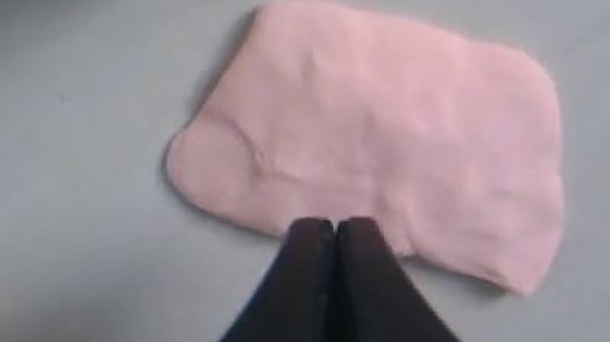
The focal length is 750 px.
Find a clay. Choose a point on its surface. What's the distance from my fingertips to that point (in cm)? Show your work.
Where the fingertips would meet: pixel (337, 276), depth: about 12.0 cm
Clay: pixel (407, 124), depth: about 14.7 cm
Ahead = object depth - fingertip depth = 14.7 - 12.0 = 2.7 cm
Right of the fingertips: about 1.4 cm
Down from the fingertips: about -2.2 cm
Distance = sqrt(ahead^2 + right^2 + down^2) = sqrt(2.7^2 + 1.4^2 + (-2.2)^2) = 3.8 cm
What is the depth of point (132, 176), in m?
0.162
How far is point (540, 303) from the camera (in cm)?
16.9
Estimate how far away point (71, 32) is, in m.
0.153
